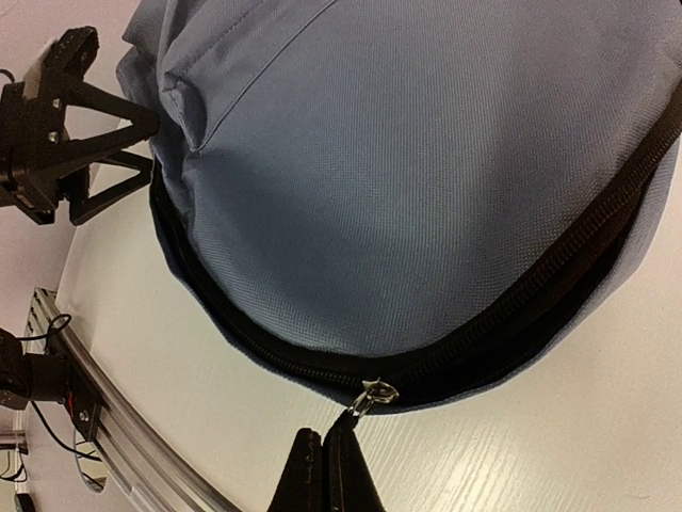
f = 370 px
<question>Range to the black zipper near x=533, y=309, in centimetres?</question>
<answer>12.0</answer>
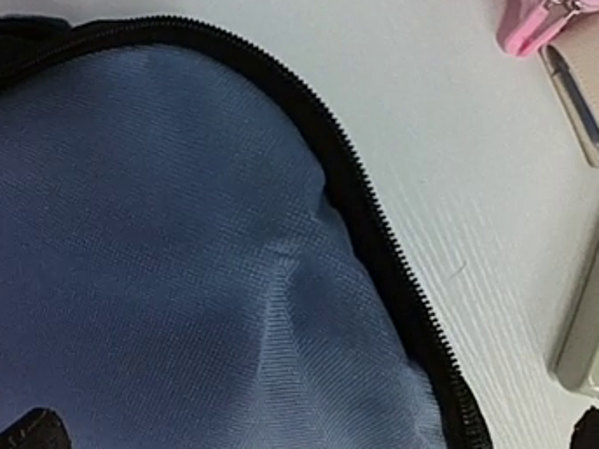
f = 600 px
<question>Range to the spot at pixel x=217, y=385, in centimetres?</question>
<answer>14.3</answer>
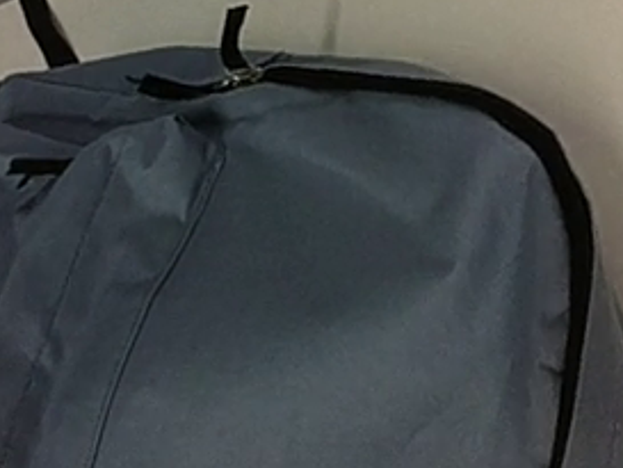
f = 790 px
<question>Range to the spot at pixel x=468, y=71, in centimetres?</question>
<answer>39.1</answer>
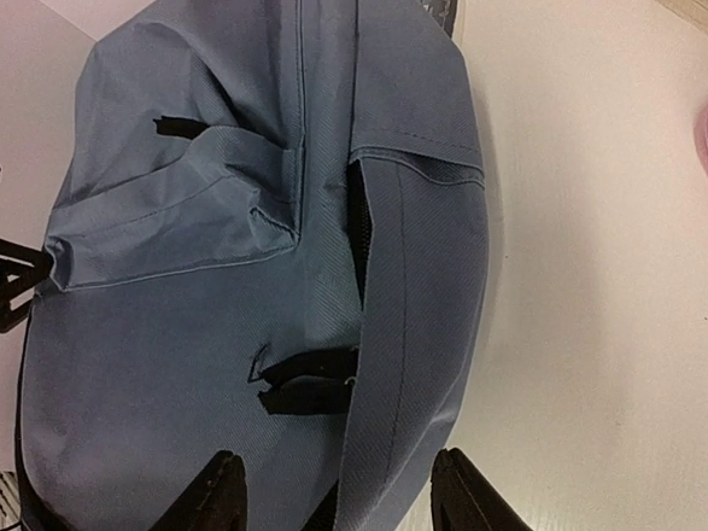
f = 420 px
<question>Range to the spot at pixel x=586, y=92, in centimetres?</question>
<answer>23.1</answer>
